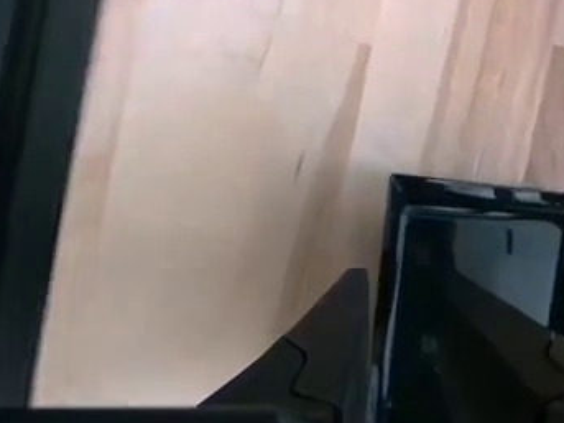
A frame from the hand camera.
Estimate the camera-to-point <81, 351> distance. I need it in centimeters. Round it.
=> 11 cm
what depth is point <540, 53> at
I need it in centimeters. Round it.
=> 12 cm
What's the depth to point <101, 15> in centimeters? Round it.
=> 10 cm
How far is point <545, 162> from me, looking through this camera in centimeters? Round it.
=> 12 cm
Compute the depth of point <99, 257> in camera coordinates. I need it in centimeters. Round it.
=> 11 cm
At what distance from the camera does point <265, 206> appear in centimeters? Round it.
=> 11 cm
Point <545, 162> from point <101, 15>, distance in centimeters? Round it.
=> 10 cm
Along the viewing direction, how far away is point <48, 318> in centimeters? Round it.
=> 11 cm
